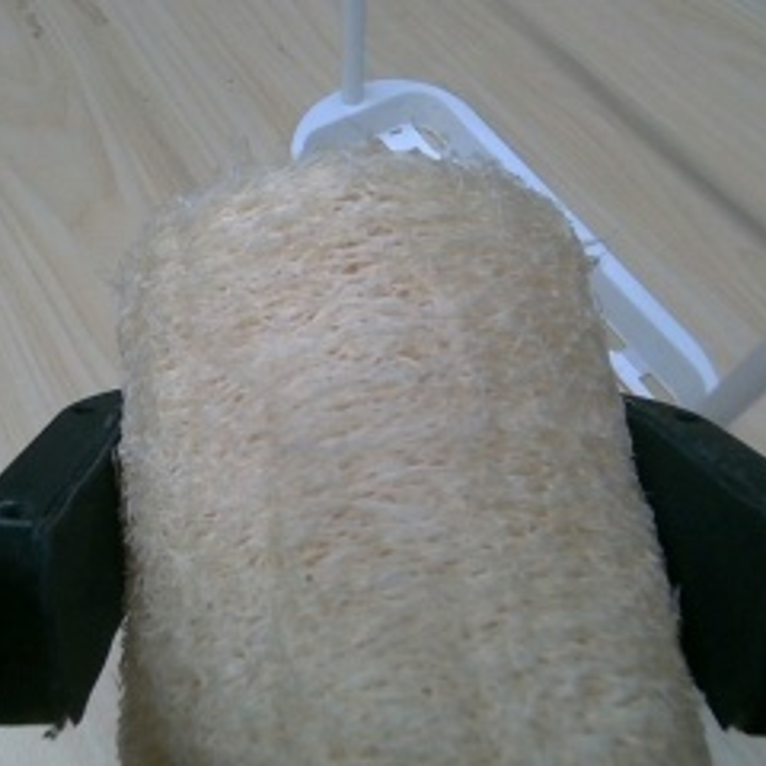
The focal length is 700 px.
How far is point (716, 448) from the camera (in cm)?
7.9
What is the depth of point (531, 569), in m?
0.065
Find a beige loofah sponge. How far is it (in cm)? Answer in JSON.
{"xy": [381, 480], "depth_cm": 6.6}
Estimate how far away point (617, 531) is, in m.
0.072
